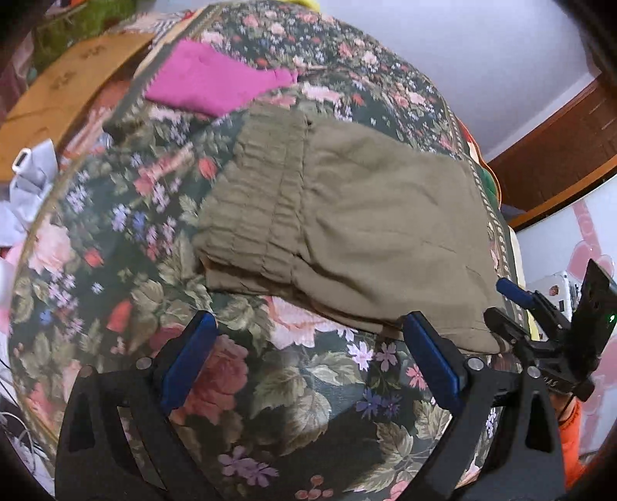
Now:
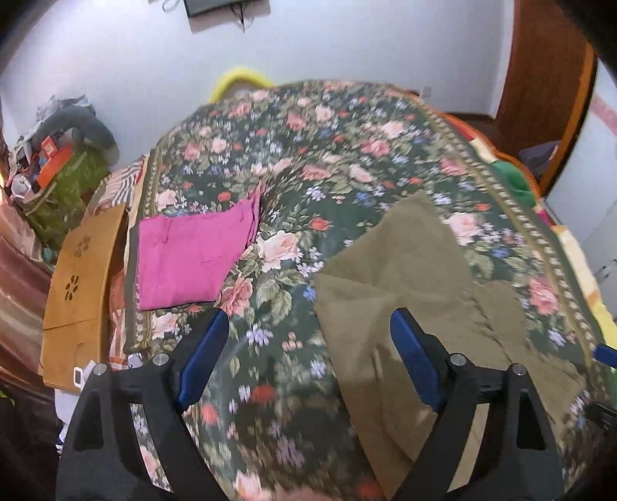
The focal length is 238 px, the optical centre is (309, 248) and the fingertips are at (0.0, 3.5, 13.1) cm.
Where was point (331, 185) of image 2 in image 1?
[370, 89]
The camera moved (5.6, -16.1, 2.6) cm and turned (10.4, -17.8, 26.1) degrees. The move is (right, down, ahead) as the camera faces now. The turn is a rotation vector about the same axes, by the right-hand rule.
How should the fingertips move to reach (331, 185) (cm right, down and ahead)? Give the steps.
Match in image 1: (370, 89)
Lens distortion: too large to triangulate
Depth ≈ 30.6 cm
Right of the camera ≈ 2.9 cm
Down from the camera ≈ -8.3 cm
From the fingertips = (right, down, depth) - fingertips = (2.9, -8.3, 30.6) - (0.0, 3.5, 13.1) = (2.9, -11.8, 17.5) cm
Is that point where the fingertips would close? no
